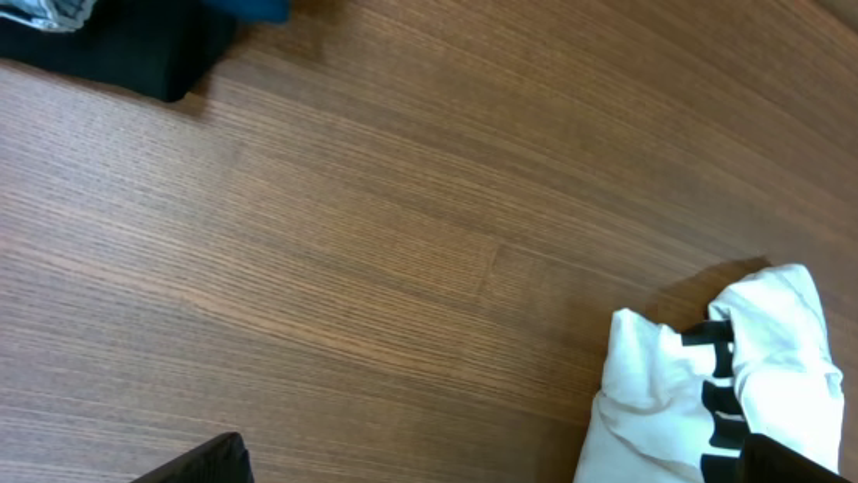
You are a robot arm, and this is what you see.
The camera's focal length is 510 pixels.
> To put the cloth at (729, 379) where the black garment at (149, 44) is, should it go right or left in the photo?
Left.
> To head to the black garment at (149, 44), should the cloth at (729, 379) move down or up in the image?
Up.
